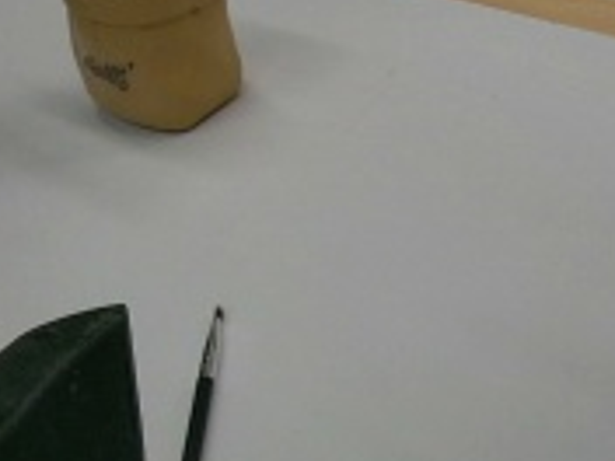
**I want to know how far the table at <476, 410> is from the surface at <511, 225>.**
The table at <476, 410> and the surface at <511, 225> sit about 97 millimeters from each other.

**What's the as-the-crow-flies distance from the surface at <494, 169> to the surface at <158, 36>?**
Measured point to point, the surface at <494, 169> and the surface at <158, 36> are 168 millimeters apart.

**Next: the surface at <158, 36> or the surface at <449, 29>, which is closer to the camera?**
The surface at <158, 36> and the surface at <449, 29> differ in depth, and the closer of them is the surface at <158, 36>.

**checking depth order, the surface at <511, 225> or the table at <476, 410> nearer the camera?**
In this photo, of the surface at <511, 225> and the table at <476, 410>, the one closer to the camera is the table at <476, 410>.

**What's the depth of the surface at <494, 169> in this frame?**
The z-distance from the camera to the surface at <494, 169> is 343 millimeters.

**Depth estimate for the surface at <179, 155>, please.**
The depth of the surface at <179, 155> is 388 millimeters.

